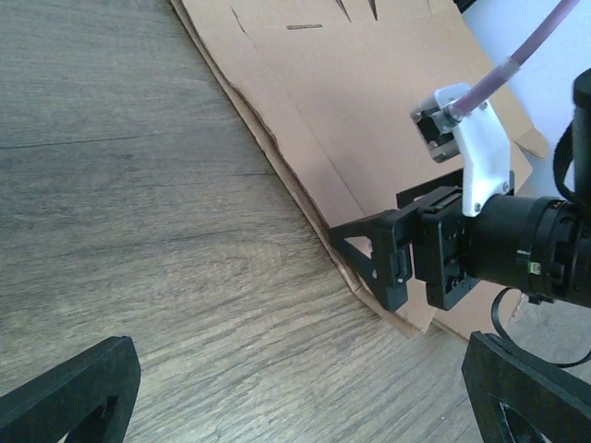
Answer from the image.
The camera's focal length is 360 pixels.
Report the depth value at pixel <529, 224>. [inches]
7.7 in
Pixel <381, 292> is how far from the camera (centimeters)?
23.6 cm
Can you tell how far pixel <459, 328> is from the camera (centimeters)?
33.2 cm
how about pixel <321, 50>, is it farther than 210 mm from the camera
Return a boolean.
true
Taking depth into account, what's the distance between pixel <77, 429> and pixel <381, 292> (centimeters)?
18.8 cm
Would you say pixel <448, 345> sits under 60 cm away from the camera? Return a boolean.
true
